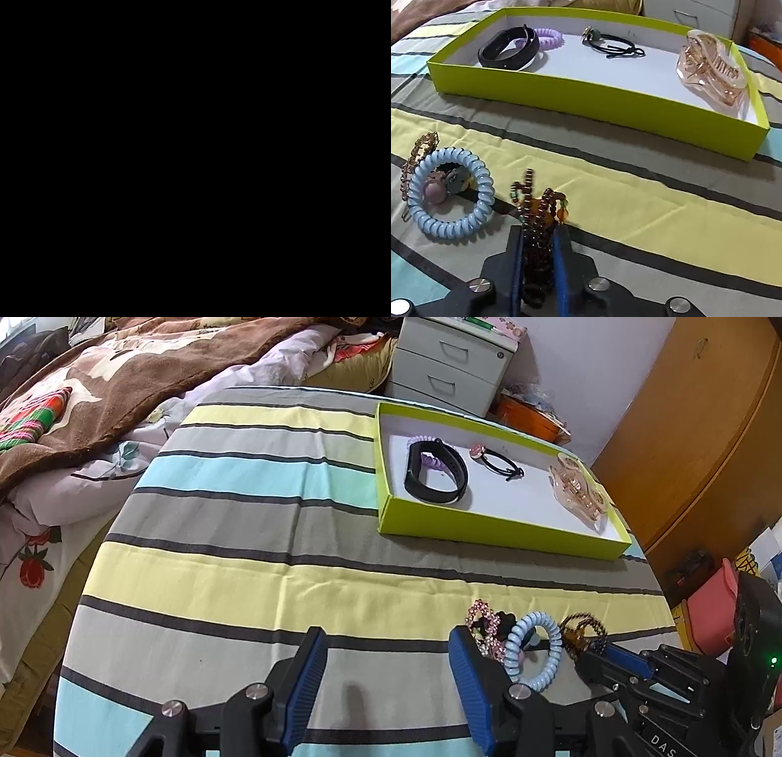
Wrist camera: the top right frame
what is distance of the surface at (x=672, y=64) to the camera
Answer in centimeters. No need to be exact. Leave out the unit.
25
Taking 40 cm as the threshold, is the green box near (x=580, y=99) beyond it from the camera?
no
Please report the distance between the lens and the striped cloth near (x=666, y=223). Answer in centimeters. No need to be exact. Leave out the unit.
14
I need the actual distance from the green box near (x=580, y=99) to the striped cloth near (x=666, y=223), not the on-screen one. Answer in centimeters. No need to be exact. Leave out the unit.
10
